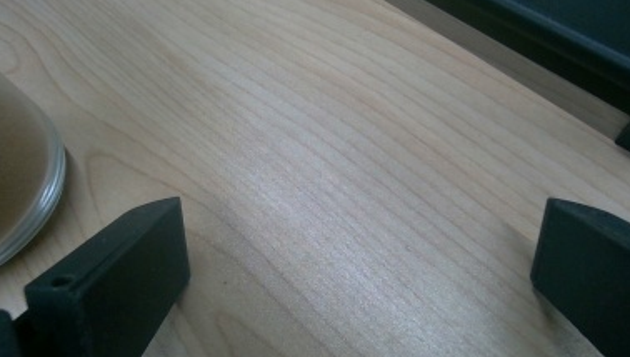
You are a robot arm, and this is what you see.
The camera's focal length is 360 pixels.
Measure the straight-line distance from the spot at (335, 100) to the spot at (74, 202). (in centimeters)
9
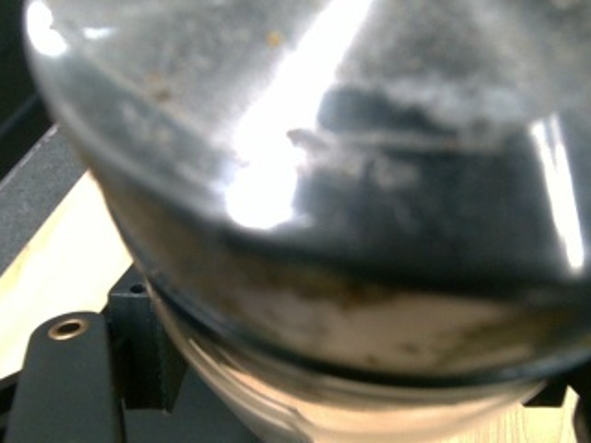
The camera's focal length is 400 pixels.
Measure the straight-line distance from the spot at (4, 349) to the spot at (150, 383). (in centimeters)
30
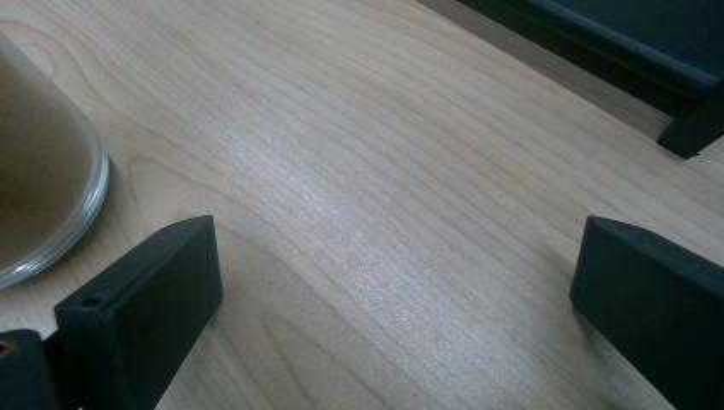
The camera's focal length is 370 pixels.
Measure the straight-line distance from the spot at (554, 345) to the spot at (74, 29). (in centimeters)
20
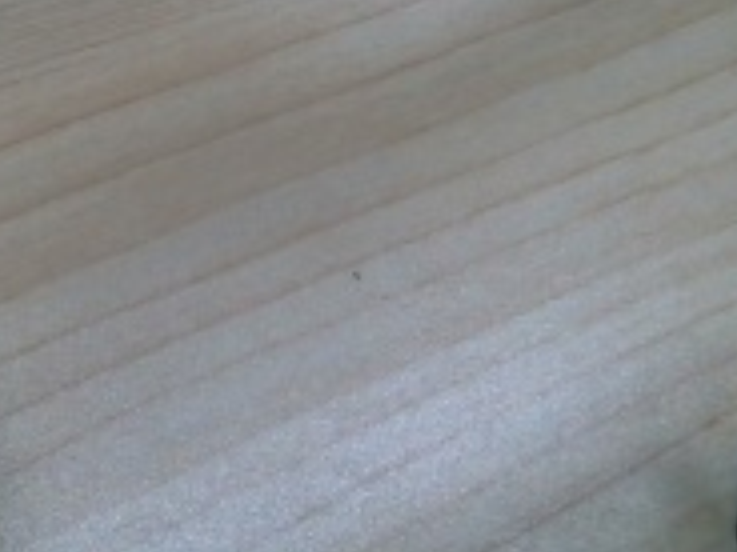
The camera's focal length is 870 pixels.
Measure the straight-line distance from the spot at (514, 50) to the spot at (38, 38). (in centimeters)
4
